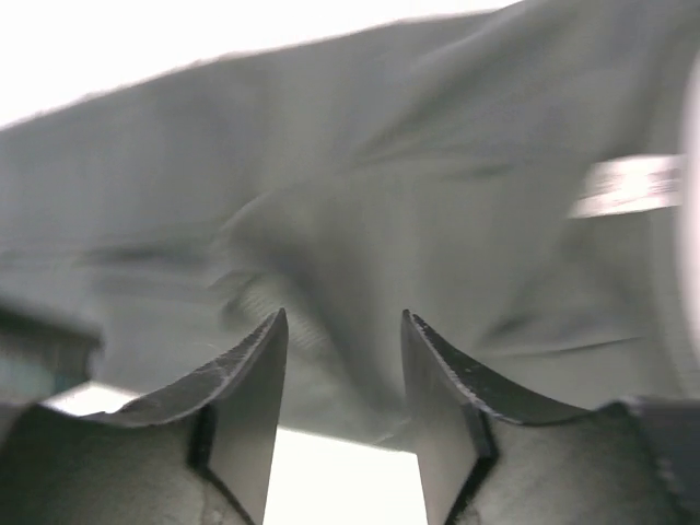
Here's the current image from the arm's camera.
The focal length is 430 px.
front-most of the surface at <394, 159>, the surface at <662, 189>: the surface at <662, 189>
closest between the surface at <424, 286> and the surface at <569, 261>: the surface at <569, 261>
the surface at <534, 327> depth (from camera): 0.20 metres
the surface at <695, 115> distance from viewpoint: 0.17 metres
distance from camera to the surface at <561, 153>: 0.19 metres
